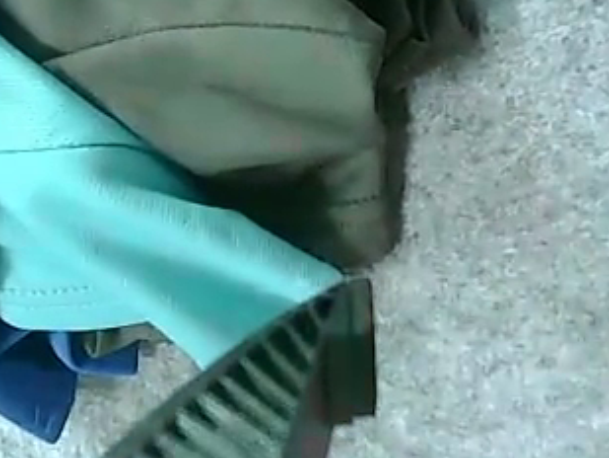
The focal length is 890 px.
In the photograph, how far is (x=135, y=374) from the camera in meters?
0.280

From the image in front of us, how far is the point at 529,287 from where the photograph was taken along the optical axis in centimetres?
21.5

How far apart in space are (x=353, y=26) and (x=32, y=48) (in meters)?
0.069

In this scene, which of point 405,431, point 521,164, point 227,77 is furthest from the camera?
point 405,431

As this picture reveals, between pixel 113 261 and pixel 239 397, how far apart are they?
4.46 inches

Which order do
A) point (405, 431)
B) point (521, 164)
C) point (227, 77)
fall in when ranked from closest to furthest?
point (227, 77), point (521, 164), point (405, 431)

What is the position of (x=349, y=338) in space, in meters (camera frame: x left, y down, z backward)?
(-0.006, 0.014, -0.119)

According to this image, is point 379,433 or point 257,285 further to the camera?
point 379,433

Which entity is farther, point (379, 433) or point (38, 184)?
point (379, 433)

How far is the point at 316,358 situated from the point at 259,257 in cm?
10.2

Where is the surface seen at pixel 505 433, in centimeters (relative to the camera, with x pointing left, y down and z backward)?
(-5.1, 5.2, -22.6)

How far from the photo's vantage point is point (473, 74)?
0.698 feet

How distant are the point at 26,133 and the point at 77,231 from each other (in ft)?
0.082

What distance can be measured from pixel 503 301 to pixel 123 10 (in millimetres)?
112

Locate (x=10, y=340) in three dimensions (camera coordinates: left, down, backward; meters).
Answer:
(0.079, 0.030, -0.262)

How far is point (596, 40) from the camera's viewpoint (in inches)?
7.69

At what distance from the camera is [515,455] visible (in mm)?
226

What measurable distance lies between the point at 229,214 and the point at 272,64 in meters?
0.044

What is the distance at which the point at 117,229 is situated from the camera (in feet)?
0.678

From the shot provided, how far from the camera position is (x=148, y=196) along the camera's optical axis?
0.203 m

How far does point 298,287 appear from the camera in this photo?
0.220 meters

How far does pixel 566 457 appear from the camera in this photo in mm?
218

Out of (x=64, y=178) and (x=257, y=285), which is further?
(x=257, y=285)
